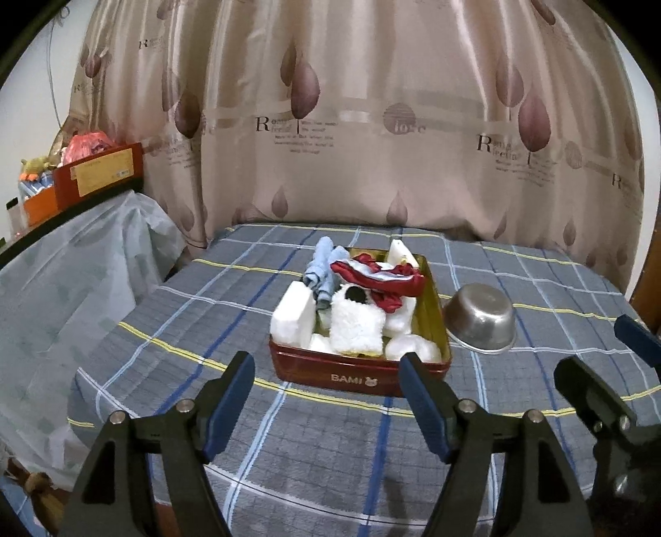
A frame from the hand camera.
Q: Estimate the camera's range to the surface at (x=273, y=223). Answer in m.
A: 0.660 metres.
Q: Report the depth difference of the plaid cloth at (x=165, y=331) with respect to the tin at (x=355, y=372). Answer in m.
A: 0.083 metres.
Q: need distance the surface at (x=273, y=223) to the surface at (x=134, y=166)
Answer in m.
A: 0.575 metres.
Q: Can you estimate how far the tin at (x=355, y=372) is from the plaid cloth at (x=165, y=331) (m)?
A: 0.268 metres.
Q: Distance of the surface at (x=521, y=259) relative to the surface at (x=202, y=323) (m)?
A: 0.679 metres.
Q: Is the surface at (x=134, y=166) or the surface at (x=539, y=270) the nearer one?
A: The surface at (x=539, y=270).
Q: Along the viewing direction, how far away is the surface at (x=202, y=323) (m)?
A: 0.323 metres.
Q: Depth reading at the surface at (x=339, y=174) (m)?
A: 0.539 metres.
